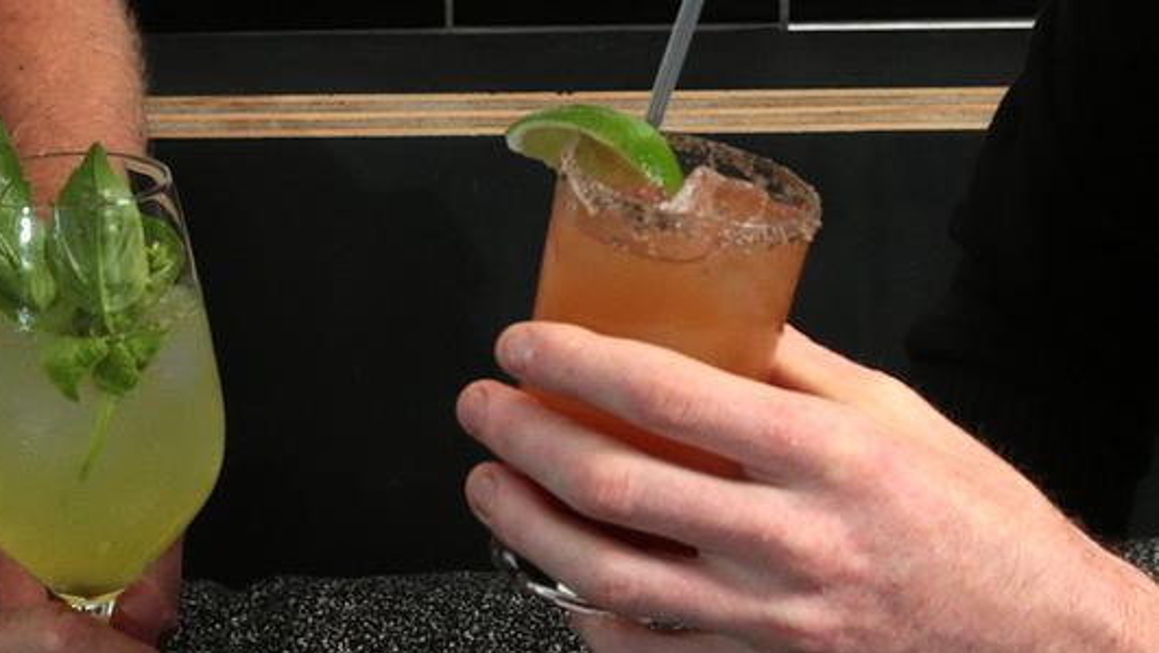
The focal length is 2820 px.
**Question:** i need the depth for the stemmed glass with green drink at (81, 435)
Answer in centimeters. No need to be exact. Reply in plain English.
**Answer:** Looks like 81 cm.

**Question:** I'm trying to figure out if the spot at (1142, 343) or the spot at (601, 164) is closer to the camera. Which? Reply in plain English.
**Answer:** It looks like the spot at (601, 164) is nearer.

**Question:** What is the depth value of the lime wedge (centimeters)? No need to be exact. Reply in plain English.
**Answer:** Maybe 75 cm.

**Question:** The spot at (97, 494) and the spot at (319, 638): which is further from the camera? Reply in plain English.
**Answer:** The spot at (319, 638).

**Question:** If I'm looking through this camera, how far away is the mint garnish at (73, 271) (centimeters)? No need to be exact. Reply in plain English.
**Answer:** 78 cm or so.

